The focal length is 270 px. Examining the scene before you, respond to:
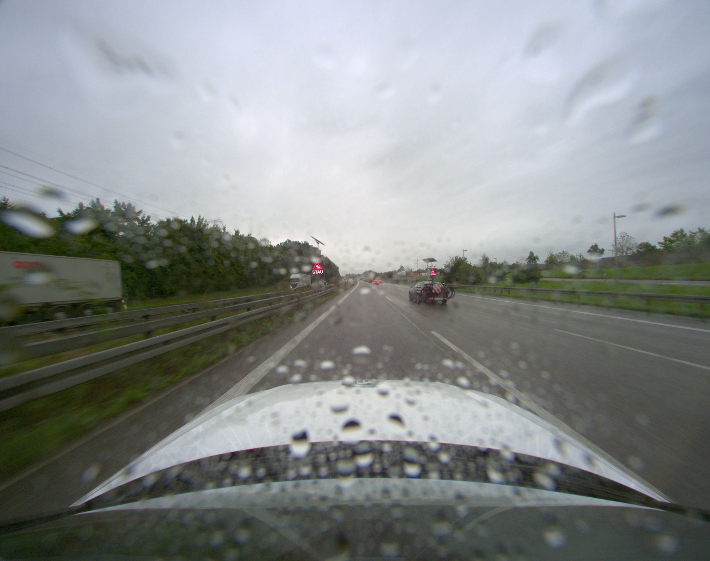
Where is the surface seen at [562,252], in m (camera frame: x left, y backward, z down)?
(-52.47, -68.70, -6.71)

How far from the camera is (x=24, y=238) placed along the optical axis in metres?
25.4

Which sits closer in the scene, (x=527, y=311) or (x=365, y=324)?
(x=365, y=324)

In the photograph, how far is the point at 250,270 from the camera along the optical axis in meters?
63.4

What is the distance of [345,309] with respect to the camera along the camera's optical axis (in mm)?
14727

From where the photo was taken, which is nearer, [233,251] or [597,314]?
[597,314]

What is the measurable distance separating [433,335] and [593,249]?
52.0 meters

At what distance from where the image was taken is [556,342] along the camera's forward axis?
246 inches

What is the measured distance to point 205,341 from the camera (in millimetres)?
5731

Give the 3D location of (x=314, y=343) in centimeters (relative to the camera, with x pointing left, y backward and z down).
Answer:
(115, -678, 161)

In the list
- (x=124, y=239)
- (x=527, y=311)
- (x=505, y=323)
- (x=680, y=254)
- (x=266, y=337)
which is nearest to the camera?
(x=266, y=337)

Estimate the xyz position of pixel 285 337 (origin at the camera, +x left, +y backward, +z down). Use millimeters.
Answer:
(2137, -7567, 1636)

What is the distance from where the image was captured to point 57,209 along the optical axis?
31.3 meters

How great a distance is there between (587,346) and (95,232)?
44.7m

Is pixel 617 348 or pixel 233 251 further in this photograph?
pixel 233 251

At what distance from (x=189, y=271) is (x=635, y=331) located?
4726 centimetres

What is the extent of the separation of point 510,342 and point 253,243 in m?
78.2

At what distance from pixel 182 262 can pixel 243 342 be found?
41.0 meters

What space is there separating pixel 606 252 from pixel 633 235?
1141 cm

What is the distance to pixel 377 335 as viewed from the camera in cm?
745

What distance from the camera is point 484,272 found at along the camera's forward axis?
142 feet

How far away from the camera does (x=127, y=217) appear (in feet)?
114

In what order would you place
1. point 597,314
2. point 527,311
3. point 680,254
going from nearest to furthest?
point 597,314
point 527,311
point 680,254
